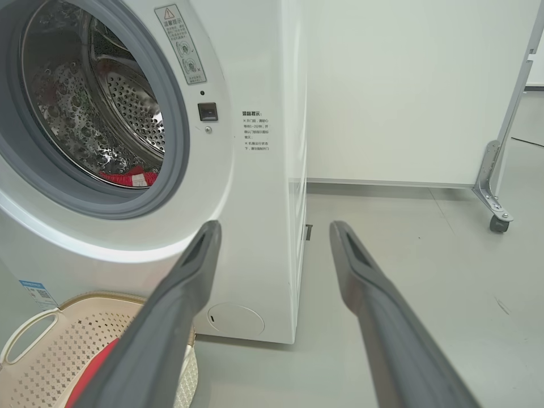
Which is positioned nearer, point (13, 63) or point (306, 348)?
point (13, 63)

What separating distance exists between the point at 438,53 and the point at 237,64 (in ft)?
2.34

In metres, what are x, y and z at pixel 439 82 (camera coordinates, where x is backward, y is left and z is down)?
(-0.775, -0.464, -0.337)

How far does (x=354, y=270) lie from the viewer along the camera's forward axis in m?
0.08

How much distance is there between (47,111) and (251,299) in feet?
1.67

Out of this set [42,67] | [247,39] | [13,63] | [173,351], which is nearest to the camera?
[173,351]

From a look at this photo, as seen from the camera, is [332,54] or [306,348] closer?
[306,348]

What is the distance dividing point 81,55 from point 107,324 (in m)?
0.60

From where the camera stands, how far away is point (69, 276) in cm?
51.3

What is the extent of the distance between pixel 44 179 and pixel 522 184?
147.0 centimetres

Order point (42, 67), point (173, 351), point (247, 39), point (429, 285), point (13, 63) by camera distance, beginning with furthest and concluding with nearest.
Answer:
point (429, 285) → point (42, 67) → point (13, 63) → point (247, 39) → point (173, 351)

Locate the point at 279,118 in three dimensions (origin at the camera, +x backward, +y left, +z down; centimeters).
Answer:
(-29.7, -0.7, -9.1)

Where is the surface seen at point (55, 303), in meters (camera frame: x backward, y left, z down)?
(-0.578, 0.470, 0.216)

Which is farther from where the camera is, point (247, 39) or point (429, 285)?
point (429, 285)

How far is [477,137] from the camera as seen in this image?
842mm

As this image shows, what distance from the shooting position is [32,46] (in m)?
0.42

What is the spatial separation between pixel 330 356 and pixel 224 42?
0.55 m

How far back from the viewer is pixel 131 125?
748 millimetres

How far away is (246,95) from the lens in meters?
0.29

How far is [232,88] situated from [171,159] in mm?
131

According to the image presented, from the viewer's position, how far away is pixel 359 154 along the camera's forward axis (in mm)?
947

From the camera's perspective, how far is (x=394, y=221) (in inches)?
36.09

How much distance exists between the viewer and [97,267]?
19.05 inches
